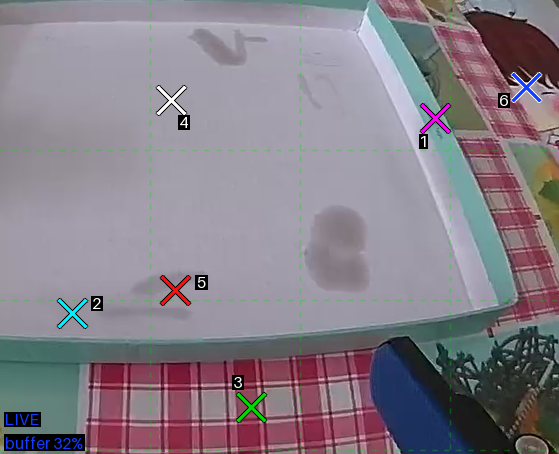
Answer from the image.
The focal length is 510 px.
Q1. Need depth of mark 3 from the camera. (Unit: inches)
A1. About 7.6 inches from the camera.

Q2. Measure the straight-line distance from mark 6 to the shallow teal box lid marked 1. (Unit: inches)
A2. That's roughly 5.9 inches.

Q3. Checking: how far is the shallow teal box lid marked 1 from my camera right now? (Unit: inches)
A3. It's about 10.8 inches away.

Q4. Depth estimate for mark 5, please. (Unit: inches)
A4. Estimated at 8.3 inches.

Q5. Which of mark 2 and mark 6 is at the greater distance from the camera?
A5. I think mark 6.

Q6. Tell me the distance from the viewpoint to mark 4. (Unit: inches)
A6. Around 10.6 inches.

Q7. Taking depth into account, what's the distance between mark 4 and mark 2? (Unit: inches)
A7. Looks like 5.2 inches.

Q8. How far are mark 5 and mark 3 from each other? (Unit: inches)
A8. Roughly 2.3 inches.

